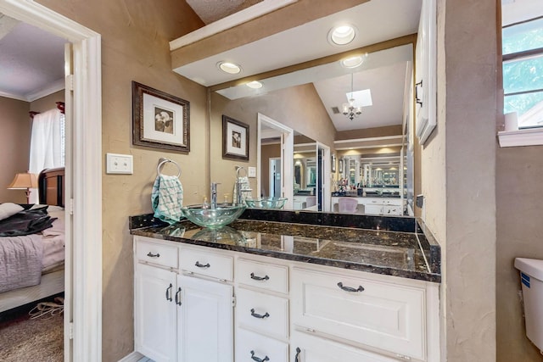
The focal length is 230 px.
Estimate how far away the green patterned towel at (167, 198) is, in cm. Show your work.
Opposite edges: (167, 175), (167, 223)
Physical size ≈ 32.4 cm
Apparent size = 223 - 175 = 48 px
Depth = focal length × physical size / apparent size = 230 × 32.4 / 48 = 155.2 cm
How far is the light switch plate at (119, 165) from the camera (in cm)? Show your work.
Opposite edges: (105, 163), (133, 163)
Physical size ≈ 16.6 cm
Apparent size = 133 - 105 = 28 px
Depth = focal length × physical size / apparent size = 230 × 16.6 / 28 = 136.4 cm
